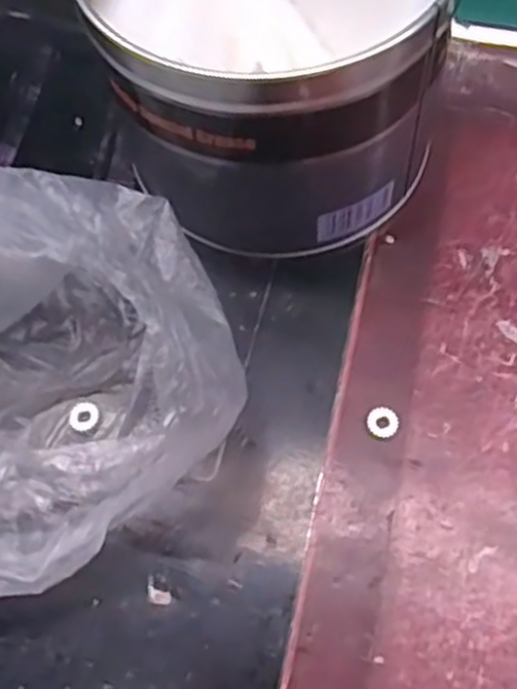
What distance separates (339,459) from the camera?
262 mm

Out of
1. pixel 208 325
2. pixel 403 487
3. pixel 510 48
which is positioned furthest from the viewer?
pixel 510 48

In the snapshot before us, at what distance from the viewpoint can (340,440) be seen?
264 millimetres

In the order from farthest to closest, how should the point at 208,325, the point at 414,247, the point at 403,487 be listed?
1. the point at 414,247
2. the point at 403,487
3. the point at 208,325

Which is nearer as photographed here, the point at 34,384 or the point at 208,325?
the point at 208,325

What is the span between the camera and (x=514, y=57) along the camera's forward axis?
331 mm

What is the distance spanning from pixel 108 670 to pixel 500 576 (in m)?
0.13

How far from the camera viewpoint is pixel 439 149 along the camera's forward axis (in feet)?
1.02

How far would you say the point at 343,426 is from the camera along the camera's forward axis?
0.27 meters

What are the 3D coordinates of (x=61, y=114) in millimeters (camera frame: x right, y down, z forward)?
(-89, -104, 331)

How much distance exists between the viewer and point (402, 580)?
24.7 cm

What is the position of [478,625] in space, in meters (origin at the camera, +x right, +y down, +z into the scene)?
(0.069, 0.087, 0.241)

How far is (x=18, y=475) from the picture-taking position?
259 millimetres

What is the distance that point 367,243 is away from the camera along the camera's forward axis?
0.29m

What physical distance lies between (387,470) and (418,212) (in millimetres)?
106

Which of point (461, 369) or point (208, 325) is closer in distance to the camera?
point (208, 325)

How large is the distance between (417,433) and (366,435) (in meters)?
0.02

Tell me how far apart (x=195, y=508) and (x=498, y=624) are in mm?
103

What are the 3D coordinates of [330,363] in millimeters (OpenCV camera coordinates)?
(27, 7, 276)

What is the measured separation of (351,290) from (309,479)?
7.5 centimetres

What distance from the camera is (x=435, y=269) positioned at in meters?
0.29

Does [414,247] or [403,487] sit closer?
[403,487]

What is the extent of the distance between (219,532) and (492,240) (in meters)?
0.15
